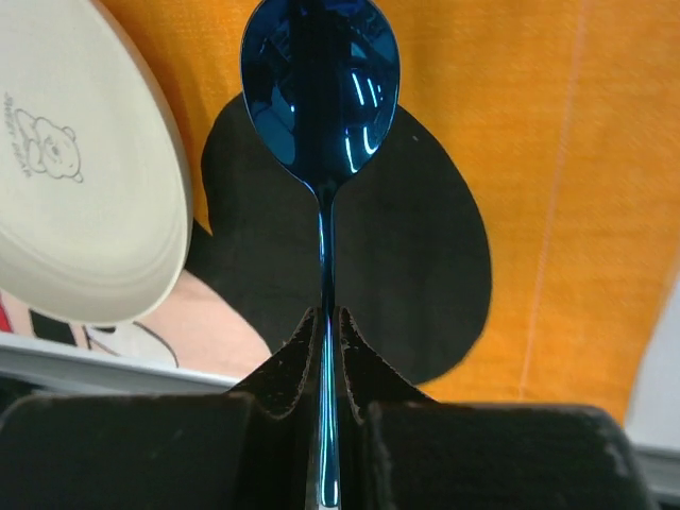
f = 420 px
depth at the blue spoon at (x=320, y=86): 11.7 cm.
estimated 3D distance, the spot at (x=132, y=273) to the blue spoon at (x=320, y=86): 17.3 cm.
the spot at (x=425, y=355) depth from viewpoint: 21.0 cm.
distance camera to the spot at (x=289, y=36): 11.3 cm.
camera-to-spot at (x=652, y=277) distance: 16.0 cm.
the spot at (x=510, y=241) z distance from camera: 16.9 cm.
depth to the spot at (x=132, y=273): 23.6 cm.
